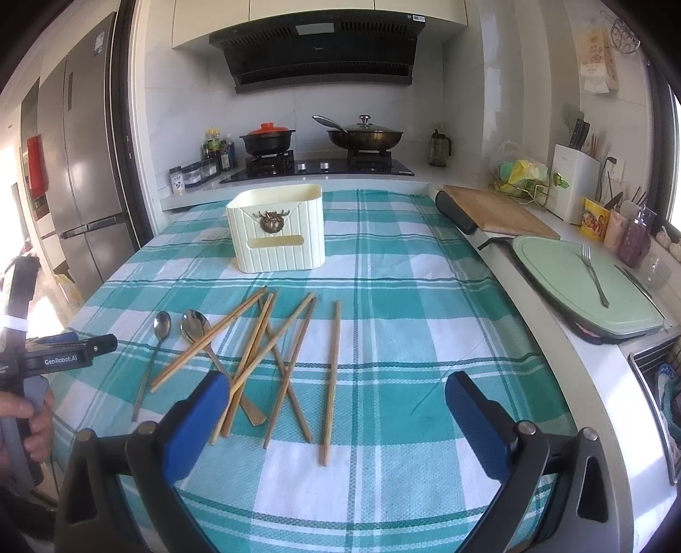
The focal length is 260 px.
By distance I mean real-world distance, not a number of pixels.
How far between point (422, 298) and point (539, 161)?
0.775m

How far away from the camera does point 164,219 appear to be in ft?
2.864

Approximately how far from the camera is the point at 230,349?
12.14 inches

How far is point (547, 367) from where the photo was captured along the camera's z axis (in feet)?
0.804

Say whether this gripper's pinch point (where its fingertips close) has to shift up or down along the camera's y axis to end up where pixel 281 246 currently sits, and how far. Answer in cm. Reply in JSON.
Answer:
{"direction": "up", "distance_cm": 11.7}

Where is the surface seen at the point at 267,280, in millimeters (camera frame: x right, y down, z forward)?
(-117, -23, 430)

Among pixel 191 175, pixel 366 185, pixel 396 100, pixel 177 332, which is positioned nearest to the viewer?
pixel 177 332

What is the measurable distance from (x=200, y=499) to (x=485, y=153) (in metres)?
1.147

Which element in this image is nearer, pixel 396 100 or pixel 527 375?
pixel 527 375

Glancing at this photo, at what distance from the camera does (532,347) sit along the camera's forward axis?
27.7 cm

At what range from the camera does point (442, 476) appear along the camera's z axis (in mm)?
175

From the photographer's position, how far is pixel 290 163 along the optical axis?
107.3 cm

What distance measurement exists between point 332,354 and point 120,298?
45.7 centimetres

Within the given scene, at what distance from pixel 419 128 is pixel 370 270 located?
1134mm

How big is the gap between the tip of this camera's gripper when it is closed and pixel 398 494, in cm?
14.5

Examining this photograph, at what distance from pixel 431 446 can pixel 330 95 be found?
1.442 meters

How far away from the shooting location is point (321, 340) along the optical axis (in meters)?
0.322

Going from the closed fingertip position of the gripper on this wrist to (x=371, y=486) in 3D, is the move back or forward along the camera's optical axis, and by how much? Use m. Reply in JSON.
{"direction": "forward", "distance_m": 0.047}

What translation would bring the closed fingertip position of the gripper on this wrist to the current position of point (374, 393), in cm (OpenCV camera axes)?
(3.9, 6.7, 12.7)

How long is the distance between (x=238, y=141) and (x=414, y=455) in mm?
1534

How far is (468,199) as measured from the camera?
0.558m

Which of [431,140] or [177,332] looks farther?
[431,140]

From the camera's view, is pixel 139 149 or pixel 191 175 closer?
pixel 139 149

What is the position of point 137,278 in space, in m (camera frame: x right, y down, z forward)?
(-0.444, -0.035, 0.459)

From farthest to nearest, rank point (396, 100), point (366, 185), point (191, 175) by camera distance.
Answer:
point (396, 100), point (191, 175), point (366, 185)

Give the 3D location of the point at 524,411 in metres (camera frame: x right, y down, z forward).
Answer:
(0.207, 0.129, 0.211)

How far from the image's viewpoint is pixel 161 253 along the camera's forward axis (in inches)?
21.68
